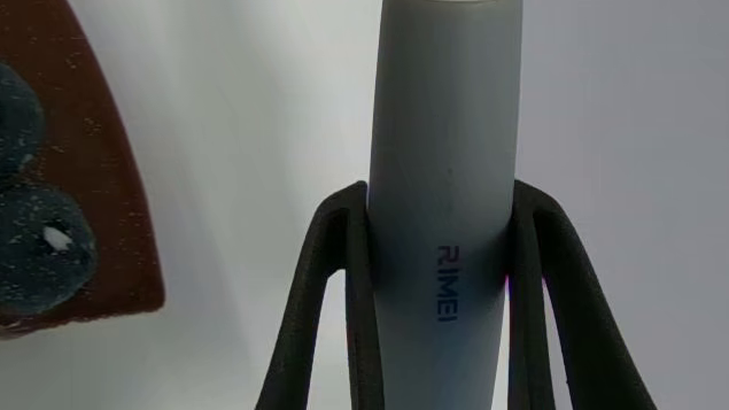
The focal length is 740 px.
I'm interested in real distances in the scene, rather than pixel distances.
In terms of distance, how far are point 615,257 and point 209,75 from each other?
146 millimetres

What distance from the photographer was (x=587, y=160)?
0.249 metres

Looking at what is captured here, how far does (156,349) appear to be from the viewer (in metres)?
0.185

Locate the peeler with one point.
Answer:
(440, 168)

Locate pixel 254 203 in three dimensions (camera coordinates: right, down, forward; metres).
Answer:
(-0.032, 0.000, 0.216)

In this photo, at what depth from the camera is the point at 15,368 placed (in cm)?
15.7

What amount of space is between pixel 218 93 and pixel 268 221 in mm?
39

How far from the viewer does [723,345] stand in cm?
23.6

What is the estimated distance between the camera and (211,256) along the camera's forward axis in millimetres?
202

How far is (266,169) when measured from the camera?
221 millimetres

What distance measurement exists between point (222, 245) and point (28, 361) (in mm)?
61

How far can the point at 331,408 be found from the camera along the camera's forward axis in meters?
0.228

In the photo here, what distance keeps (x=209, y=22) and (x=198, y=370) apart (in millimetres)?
95

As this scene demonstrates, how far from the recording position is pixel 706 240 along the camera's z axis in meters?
0.232

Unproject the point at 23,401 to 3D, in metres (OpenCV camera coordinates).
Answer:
(-0.074, 0.043, 0.158)
